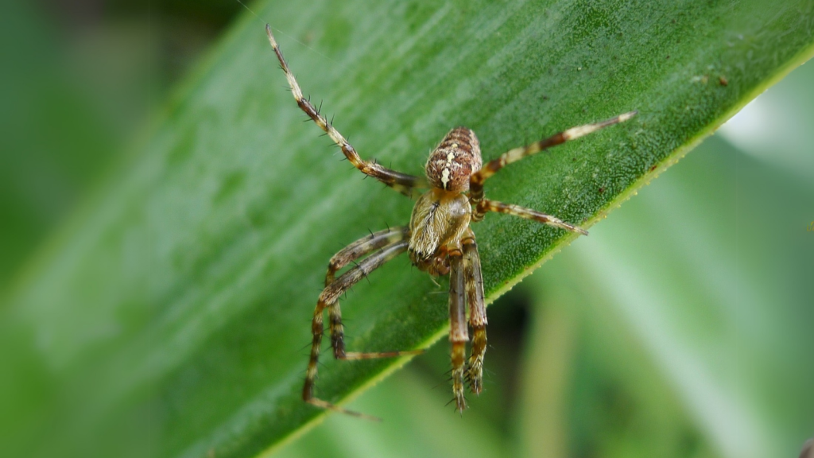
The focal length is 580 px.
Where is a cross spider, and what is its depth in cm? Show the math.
Position in the image: (428, 239)
Opposite edges: (343, 413), (474, 132)
Size in pixels = √((474 - 343)² + (413 - 132)²) = 310 px
Physical size ≈ 1.9 cm
Distance from the camera = focal length · physical size / size in pixels = 580 · 1.9 / 310 = 3.6 cm
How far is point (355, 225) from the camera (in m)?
0.035
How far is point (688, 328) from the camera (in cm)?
3.7
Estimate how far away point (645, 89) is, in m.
0.027
